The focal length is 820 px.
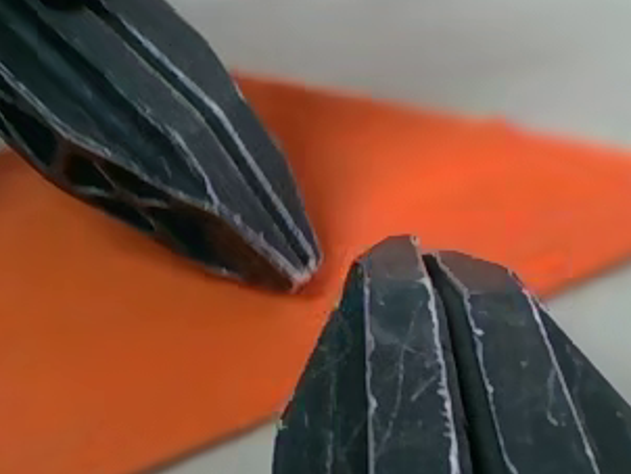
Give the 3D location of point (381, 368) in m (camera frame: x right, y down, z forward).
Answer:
(0.005, 0.011, 0.067)

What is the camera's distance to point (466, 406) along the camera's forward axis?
0.217 ft

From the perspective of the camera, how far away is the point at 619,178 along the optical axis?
0.132 metres

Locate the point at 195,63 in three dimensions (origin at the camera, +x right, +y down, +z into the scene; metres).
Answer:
(-0.018, -0.027, 0.125)

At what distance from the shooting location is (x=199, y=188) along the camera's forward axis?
117mm

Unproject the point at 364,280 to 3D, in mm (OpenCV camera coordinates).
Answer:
(5, 4, 78)

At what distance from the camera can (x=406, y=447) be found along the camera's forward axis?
0.201ft

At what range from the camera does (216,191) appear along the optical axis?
0.118 meters

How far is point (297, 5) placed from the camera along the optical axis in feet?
0.574

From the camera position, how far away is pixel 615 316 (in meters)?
0.118

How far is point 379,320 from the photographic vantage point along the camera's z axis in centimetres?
7.2

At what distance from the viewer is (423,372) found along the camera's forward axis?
6.7 cm

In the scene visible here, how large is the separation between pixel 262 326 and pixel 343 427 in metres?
0.060

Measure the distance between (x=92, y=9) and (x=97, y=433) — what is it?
0.062 meters

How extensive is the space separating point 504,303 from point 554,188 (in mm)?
61

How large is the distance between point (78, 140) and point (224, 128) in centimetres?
2.1

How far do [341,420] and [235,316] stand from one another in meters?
0.062

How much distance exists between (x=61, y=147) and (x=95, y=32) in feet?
0.060
